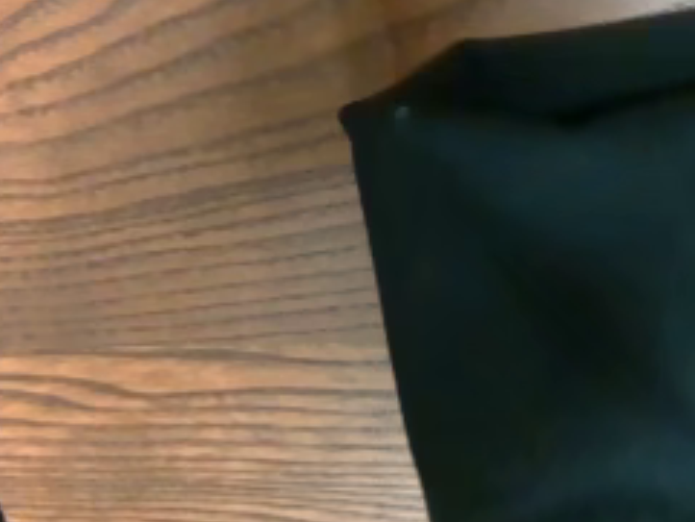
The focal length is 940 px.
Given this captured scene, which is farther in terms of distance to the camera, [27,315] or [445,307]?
[27,315]

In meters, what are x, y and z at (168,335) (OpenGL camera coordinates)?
(-0.048, -0.020, -0.266)

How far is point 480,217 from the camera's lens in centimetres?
22.7

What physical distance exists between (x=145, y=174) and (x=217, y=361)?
0.182 feet

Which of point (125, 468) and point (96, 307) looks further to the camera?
point (125, 468)

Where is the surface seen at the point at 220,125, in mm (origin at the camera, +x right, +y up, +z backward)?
(-31, 34, -238)

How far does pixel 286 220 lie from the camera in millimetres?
244

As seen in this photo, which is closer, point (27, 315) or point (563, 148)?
point (563, 148)

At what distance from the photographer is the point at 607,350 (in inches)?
9.20

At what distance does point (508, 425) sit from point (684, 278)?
6.2cm

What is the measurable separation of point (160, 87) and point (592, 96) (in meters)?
0.106

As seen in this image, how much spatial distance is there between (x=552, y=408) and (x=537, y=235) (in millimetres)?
49

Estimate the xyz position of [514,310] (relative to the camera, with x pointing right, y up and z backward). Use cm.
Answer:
(4.3, -1.2, -23.6)

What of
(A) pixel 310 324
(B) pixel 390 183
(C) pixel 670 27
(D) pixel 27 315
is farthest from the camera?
(D) pixel 27 315

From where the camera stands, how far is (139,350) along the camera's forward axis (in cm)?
27.0

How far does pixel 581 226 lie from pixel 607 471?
0.232 ft

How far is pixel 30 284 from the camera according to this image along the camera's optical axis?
0.885 ft

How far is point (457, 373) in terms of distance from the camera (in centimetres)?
24.6

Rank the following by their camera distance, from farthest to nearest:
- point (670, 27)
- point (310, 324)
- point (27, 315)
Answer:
point (27, 315), point (310, 324), point (670, 27)

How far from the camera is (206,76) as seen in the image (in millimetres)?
233

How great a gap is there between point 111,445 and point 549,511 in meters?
0.128

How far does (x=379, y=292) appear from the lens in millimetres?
245

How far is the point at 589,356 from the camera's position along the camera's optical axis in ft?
0.773
